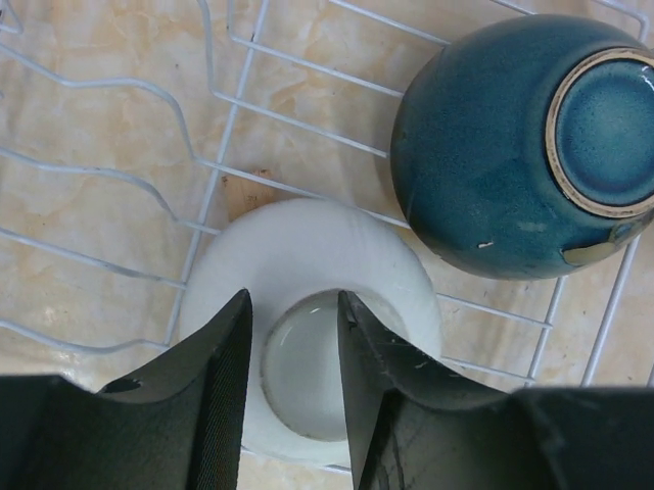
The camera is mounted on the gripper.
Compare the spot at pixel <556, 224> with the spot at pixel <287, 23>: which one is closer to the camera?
spot at pixel <556, 224>
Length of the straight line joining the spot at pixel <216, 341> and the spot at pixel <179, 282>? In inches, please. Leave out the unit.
5.5
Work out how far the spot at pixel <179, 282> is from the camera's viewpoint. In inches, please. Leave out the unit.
8.9
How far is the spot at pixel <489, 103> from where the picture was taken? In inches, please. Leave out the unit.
6.7
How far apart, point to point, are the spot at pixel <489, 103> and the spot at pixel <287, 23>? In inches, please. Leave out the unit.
4.7
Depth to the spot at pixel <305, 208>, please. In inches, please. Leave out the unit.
7.0
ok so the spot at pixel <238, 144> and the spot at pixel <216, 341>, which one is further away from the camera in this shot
spot at pixel <238, 144>
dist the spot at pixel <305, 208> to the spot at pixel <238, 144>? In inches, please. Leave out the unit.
2.9
